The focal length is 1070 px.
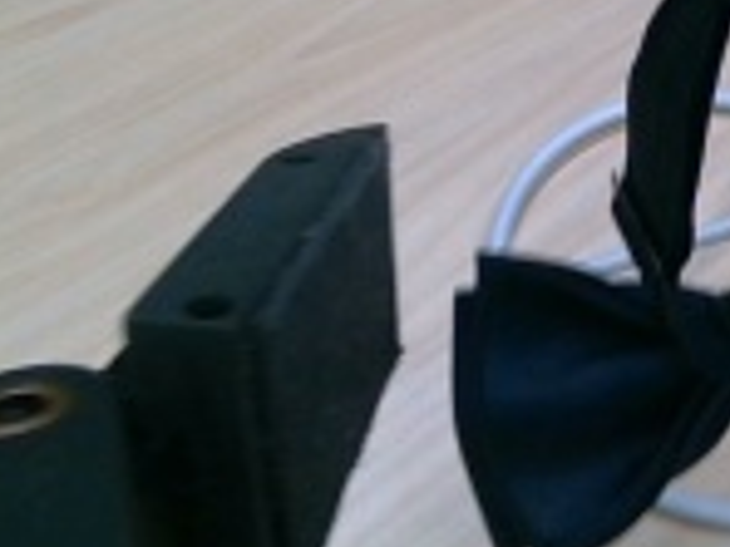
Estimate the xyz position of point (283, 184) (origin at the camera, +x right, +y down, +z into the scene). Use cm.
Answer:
(-0.6, -0.8, 9.6)

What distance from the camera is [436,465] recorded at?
0.253 metres

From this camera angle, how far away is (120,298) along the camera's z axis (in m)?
0.287

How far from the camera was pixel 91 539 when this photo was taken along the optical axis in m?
0.065

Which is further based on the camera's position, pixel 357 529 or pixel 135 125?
pixel 135 125

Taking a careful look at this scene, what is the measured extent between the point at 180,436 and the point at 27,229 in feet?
0.766

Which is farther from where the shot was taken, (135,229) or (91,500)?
(135,229)

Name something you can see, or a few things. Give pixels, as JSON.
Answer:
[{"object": "dark bow tie", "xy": [673, 367]}]

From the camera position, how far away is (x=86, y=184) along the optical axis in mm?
308

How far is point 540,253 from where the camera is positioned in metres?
0.282

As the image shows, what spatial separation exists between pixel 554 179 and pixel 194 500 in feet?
0.748

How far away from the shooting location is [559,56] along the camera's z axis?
12.78 inches

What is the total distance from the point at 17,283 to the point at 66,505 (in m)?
0.233

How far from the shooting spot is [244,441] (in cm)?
7.8

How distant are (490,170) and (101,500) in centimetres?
24.2

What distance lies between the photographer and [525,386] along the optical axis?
0.154 metres

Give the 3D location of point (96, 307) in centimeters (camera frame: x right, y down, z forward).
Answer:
(-6.3, 0.8, 28.5)
